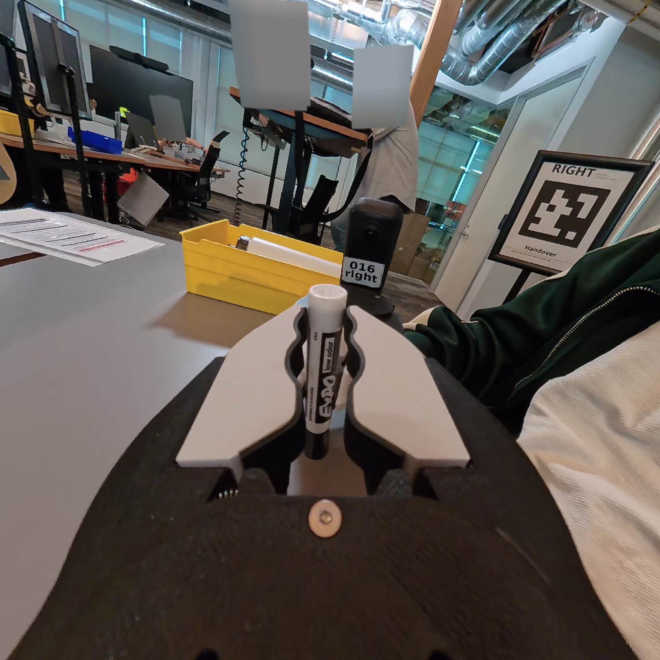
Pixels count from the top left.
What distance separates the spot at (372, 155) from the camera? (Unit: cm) 163.1 centimeters
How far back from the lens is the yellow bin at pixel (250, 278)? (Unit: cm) 46.3 centimeters
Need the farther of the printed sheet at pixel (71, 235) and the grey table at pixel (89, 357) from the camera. the printed sheet
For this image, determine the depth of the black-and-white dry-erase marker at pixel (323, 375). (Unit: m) 0.147 meters
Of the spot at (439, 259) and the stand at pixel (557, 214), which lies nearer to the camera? the stand at pixel (557, 214)
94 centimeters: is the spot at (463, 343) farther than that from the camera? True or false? false
